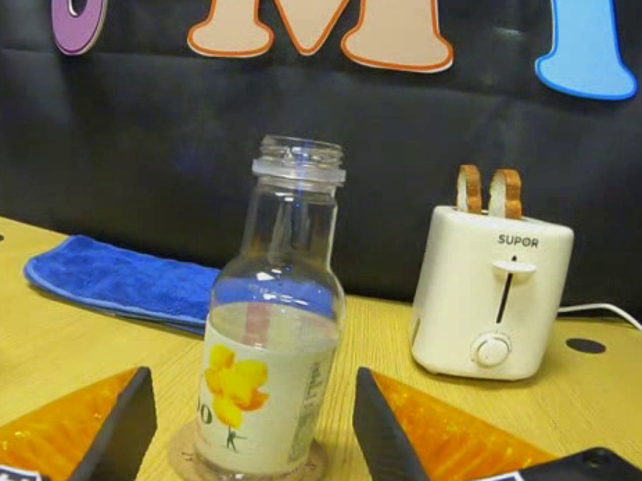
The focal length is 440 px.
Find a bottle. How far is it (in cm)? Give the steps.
Position in the image: (272, 326)
Edges: (209, 307), (337, 328)
Size in pixels = √((337 − 209)² + (328 − 307)²) = 130 px
Physical size ≈ 5.3 cm
Depth = focal length × physical size / size in pixels = 440 × 5.3 / 130 = 17.9 cm
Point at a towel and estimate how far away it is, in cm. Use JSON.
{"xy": [119, 280], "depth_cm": 45.0}
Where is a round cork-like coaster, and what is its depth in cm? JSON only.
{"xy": [247, 480], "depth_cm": 17.6}
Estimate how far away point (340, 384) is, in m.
0.333
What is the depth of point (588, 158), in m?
0.481
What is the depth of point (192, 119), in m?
0.636
